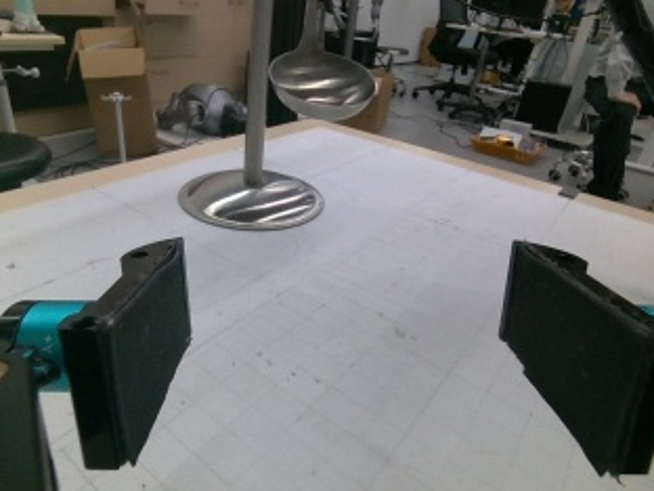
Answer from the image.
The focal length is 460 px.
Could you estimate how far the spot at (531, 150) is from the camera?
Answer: 274.3 cm
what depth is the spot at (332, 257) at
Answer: 38.4 cm
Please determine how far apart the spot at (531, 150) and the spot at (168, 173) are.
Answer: 267.3 cm
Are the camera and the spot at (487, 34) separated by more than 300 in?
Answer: No
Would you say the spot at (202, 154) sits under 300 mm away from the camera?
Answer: No
